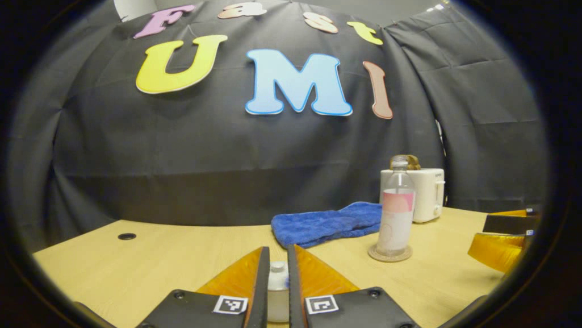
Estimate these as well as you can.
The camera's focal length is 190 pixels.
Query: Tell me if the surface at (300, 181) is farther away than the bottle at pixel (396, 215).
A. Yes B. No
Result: A. Yes
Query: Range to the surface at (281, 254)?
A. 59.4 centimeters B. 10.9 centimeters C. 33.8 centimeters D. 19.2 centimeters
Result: C. 33.8 centimeters
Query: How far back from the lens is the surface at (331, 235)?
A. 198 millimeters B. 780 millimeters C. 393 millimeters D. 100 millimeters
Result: C. 393 millimeters
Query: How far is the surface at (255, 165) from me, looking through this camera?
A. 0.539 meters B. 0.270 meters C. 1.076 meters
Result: A. 0.539 meters
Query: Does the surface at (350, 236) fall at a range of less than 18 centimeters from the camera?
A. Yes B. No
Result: B. No
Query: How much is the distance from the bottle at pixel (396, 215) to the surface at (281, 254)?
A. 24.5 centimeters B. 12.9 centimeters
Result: A. 24.5 centimeters
